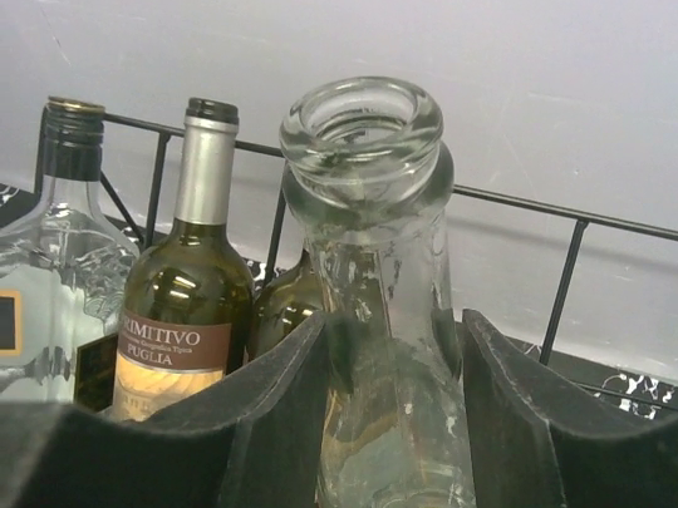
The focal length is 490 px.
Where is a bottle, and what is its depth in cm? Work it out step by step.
Location: (188, 296)
Opposite edges: (141, 256), (247, 270)
Size in the image = sqrt((247 - 141)**2 + (270 - 256)**2) = 107 px
Actual size ~ 5.9 cm
Depth = focal length * actual size / size in the image = 490 * 5.9 / 107 = 27.0 cm
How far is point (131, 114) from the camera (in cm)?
40.9
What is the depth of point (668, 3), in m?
0.224
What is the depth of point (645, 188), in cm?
30.2
